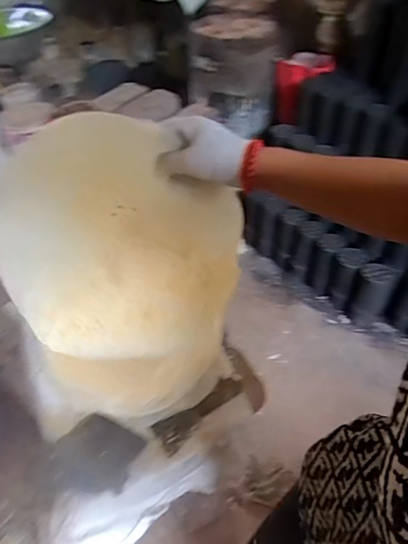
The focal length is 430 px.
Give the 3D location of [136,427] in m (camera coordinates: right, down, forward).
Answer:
(-0.133, 0.305, 0.845)

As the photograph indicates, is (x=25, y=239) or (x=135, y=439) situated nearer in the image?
(x=25, y=239)

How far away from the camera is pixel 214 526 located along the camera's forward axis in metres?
1.259

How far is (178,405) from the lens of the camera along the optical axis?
2.845 feet

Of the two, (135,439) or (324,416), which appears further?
(324,416)

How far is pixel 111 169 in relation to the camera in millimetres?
569

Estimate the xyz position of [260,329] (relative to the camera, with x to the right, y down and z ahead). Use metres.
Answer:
(0.220, 0.225, 1.686)

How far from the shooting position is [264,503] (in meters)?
1.283

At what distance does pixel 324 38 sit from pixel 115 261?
1.992 meters

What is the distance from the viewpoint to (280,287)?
1.893 m

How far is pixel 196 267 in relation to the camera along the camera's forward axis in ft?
1.996

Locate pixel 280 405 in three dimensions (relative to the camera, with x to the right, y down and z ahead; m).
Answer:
(0.270, 0.472, 1.531)

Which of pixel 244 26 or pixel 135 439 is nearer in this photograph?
pixel 135 439

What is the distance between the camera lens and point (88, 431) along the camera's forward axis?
76.7 centimetres

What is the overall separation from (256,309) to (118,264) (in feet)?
3.989

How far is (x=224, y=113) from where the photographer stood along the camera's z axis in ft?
6.472

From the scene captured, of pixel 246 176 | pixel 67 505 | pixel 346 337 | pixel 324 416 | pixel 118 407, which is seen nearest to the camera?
pixel 246 176

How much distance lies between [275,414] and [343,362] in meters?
0.337

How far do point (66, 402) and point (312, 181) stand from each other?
67.0 centimetres

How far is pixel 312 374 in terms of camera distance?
1598 mm

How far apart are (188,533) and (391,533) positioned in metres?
1.161

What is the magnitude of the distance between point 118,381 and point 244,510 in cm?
70.5

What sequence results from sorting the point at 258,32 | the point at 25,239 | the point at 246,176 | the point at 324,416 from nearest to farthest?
the point at 246,176, the point at 25,239, the point at 324,416, the point at 258,32
